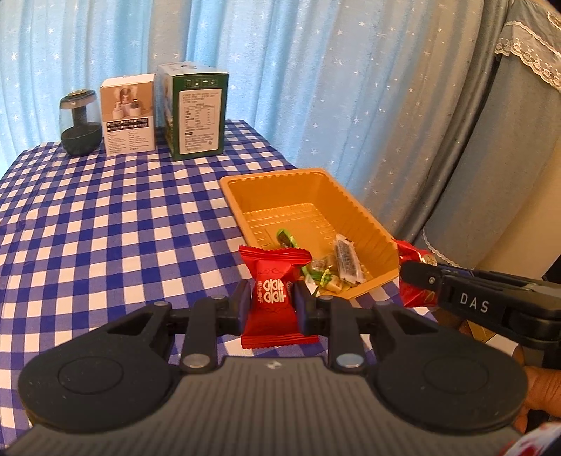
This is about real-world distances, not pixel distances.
Question: Measure the straight-line distance from pixel x=379, y=37 to pixel x=482, y=109. Roughly is fine.
Answer: ~0.59 m

Question: distance camera pixel x=152, y=277
Roughly is fine.
Answer: ~0.34 m

Question: distance from camera to pixel x=401, y=125? Roughly is fine.
Answer: ~1.02 m

Question: Is pixel x=164, y=411 more remote from the camera than pixel x=127, y=193? Write 1 for yes and 0 for no.
Answer: 0

